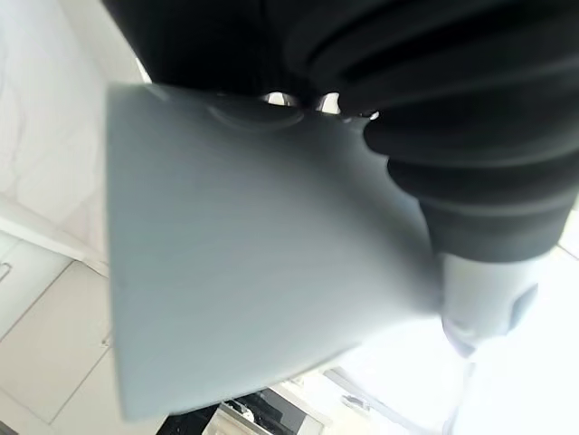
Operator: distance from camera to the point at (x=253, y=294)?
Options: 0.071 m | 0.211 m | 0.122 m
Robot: 0.071 m
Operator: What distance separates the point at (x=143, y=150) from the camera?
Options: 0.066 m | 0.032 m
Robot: 0.066 m
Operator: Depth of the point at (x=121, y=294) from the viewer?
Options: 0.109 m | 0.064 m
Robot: 0.064 m
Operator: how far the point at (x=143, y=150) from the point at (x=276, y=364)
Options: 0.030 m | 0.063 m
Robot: 0.063 m
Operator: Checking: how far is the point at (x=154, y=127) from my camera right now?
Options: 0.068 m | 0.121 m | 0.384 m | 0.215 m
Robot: 0.068 m
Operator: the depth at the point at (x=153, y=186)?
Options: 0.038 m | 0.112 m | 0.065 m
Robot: 0.065 m
